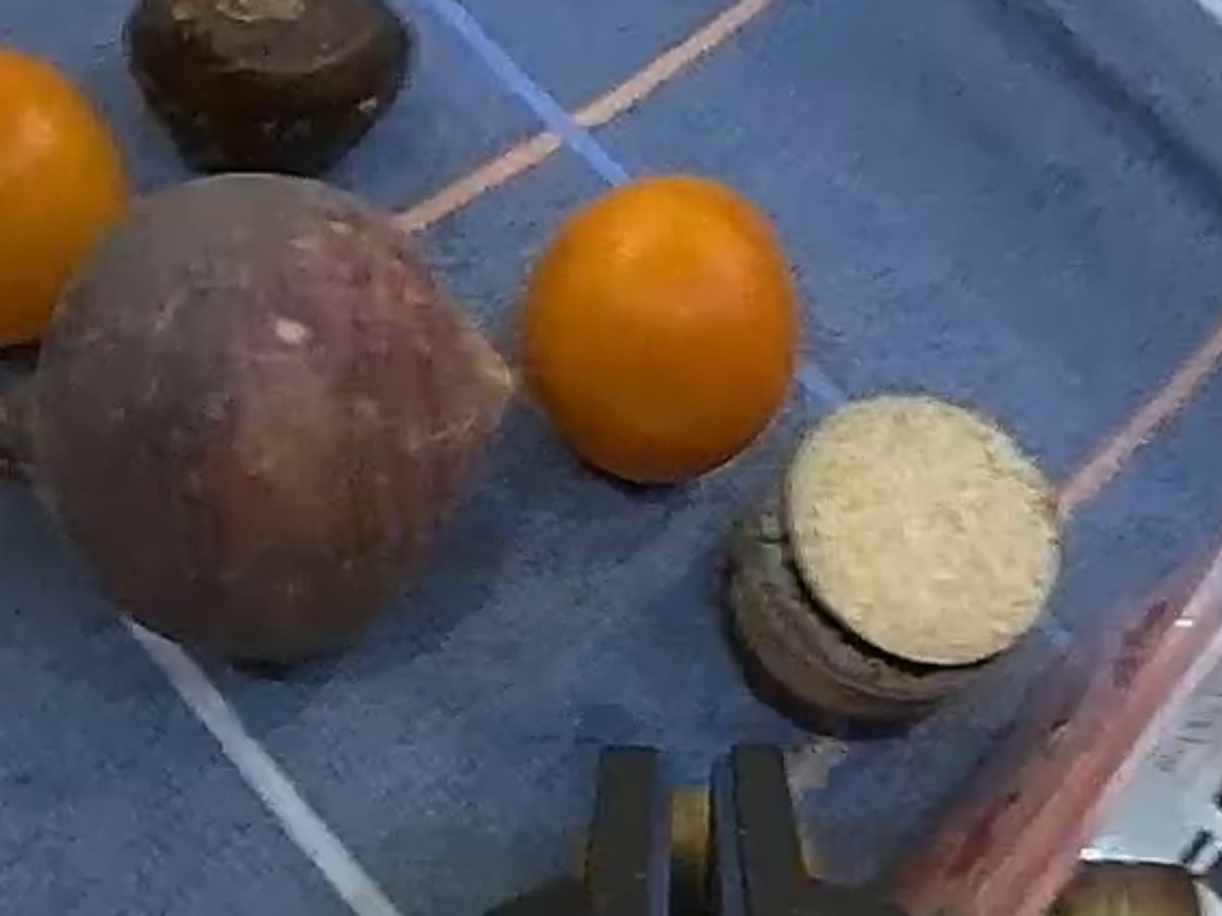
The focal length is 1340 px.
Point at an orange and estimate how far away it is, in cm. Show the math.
Location: (658, 313)
Endpoints: (595, 199), (726, 461)
Apparent size = √((726 - 595)² + (461 - 199)²) = 293 px
Physical size ≈ 3.5 cm
Distance from the camera = focal length × physical size / apparent size = 1340 × 3.5 / 293 = 16.0 cm
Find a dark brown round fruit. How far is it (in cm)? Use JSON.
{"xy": [261, 48], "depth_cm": 16.0}
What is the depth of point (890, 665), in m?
0.14
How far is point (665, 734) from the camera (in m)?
0.16
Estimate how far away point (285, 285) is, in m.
0.12
